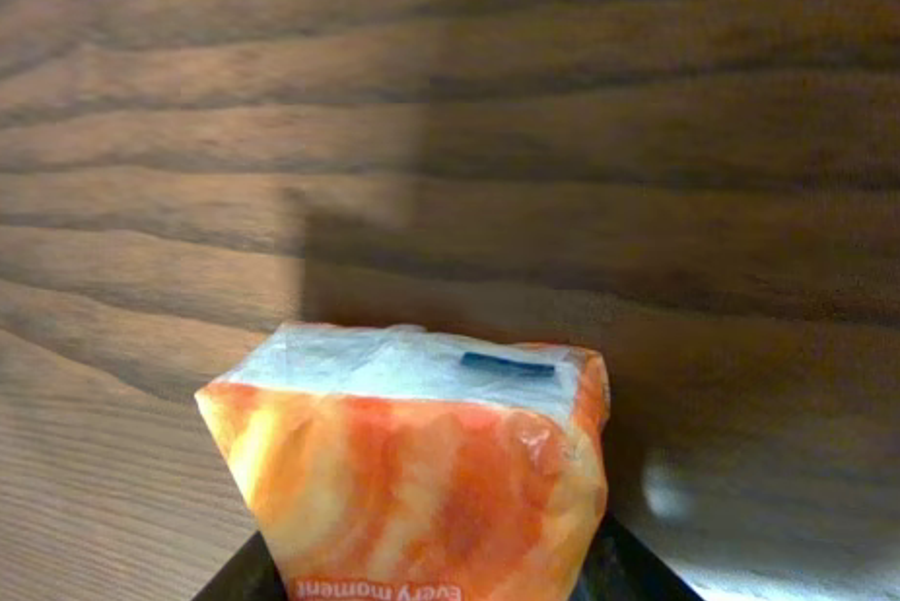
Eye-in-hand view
[INFO] the orange snack packet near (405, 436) up/down from approach axis (gripper frame): Up: 3 cm
